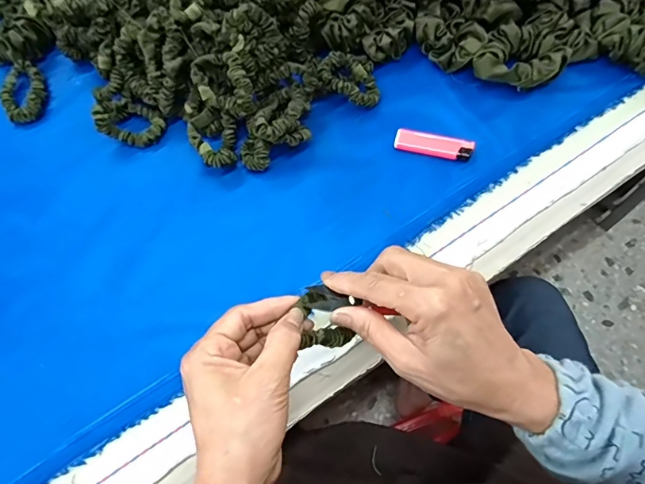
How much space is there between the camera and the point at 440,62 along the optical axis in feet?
1.673

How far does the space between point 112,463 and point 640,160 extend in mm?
578

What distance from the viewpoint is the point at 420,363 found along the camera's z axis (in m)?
0.269

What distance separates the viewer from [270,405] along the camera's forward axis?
0.256 meters

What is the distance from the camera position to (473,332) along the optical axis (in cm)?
26.3

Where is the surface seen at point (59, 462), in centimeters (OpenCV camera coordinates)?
(-21.0, 17.7, 37.0)

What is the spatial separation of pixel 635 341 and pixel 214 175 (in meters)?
1.178

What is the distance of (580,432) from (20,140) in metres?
0.615

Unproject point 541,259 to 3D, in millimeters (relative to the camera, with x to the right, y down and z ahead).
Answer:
(619, 50, 1231)

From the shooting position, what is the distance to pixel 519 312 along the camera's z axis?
596mm

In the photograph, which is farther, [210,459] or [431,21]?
[431,21]

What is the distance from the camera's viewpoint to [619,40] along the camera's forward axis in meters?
0.485

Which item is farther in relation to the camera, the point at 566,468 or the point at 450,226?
the point at 450,226

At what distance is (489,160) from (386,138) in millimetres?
110

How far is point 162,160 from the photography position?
1.647ft

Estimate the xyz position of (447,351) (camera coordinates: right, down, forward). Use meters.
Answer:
(0.074, 0.065, 0.260)

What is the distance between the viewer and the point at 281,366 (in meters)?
0.269

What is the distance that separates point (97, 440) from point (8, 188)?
0.300 metres

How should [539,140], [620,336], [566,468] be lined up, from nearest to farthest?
[566,468], [539,140], [620,336]

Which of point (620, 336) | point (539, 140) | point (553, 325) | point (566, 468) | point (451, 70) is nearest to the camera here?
point (566, 468)

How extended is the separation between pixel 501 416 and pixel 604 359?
3.456 feet

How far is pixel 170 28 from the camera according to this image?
471 mm

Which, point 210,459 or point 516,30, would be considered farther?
point 516,30
